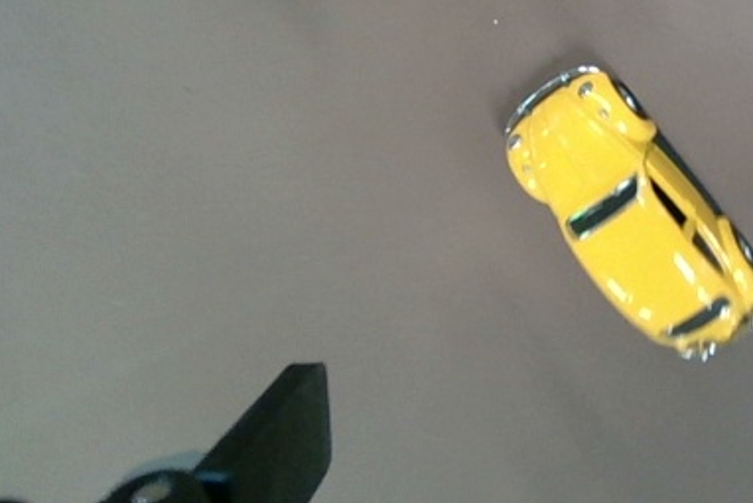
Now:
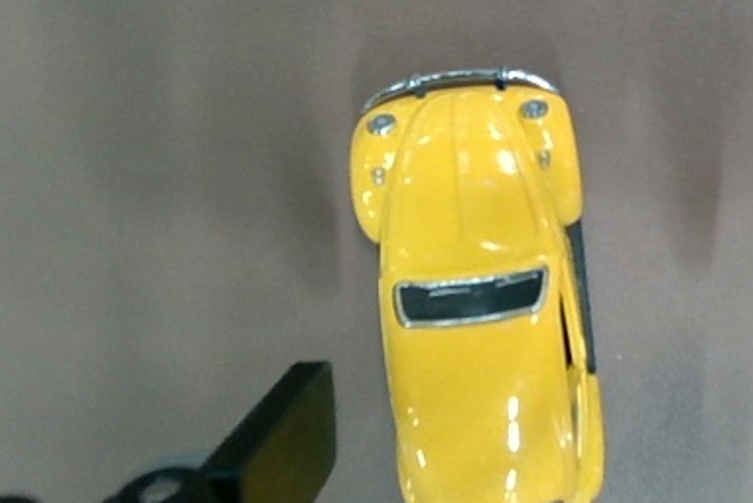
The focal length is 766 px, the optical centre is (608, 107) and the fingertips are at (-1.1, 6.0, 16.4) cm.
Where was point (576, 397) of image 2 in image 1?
[701, 235]
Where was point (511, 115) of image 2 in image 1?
[576, 99]
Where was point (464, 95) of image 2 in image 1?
[547, 102]
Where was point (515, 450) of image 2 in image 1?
[681, 276]
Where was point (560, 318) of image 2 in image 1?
[658, 196]
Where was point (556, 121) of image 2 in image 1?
[601, 87]
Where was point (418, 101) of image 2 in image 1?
[527, 118]
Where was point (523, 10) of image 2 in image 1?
[559, 33]
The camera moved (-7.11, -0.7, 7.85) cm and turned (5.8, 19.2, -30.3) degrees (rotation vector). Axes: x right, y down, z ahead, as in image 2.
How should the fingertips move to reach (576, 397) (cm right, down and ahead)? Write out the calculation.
In image 1: (701, 235)
Lens distortion: small
With the camera's turn undone = (701, 235) rotated by (-5.8, -19.2, 30.3) degrees = (348, 281)
Disparity in x = 348 - 576 = -228 px
Pixels from centre = 348 - 608 = -260 px
Depth = (focal length · move right - pixels from centre · move ahead) / disparity = (766 · (-7.11) - (-260) · 7.85) / (-228) = (-5446.26 - (-2041)) / (-228) = -3405.26 / (-228) = 14.9 cm
Right of the camera = (x - centre x) · depth / focal length = (576 - 608) · 14.9 / 766 = -0.6 cm
Down from the camera = (y - centre y) · depth / focal length = (397 - 107) · 14.9 / 766 = 5.6 cm
Offset = (right, down, depth) - fingertips = (-0.6, 5.6, 14.9) - (-1.1, 6.0, 16.4) = (0.5, -0.4, -1.5) cm
Between the fingers? yes
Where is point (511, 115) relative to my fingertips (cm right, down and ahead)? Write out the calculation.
In image 1: (576, 99)
Lens distortion: small
With the camera's turn undone = (576, 99) rotated by (-5.8, -19.2, 30.3) degrees = (305, 89)
Disparity in x = 305 - 511 = -206 px
Pixels from centre = 305 - 608 = -303 px
Depth = (focal length · move right - pixels from centre · move ahead) / disparity = (766 · (-7.11) - (-303) · 7.85) / (-206) = (-5446.26 - (-2378.55)) / (-206) = -3067.71 / (-206) = 14.9 cm
Right of the camera = (x - centre x) · depth / focal length = (511 - 608) · 14.9 / 766 = -1.9 cm
Down from the camera = (y - centre y) · depth / focal length = (115 - 107) · 14.9 / 766 = 0.2 cm
Offset = (right, down, depth) - fingertips = (-1.9, 0.2, 14.9) - (-1.1, 6.0, 16.4) = (-0.8, -5.8, -1.5) cm
Between the fingers? no
